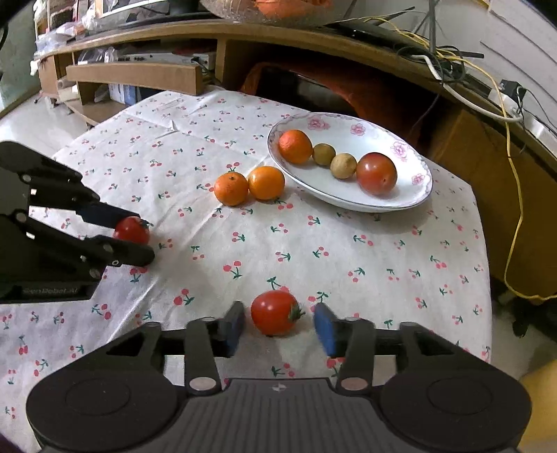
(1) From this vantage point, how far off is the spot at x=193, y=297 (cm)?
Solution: 17.2 cm
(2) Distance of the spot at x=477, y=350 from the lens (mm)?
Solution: 154 mm
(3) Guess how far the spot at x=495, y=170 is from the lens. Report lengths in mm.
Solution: 287 mm
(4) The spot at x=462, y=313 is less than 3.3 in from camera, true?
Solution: no
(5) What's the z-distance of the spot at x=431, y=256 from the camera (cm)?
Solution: 21.5 cm
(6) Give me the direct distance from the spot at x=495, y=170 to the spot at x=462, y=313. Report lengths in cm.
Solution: 27.7 cm
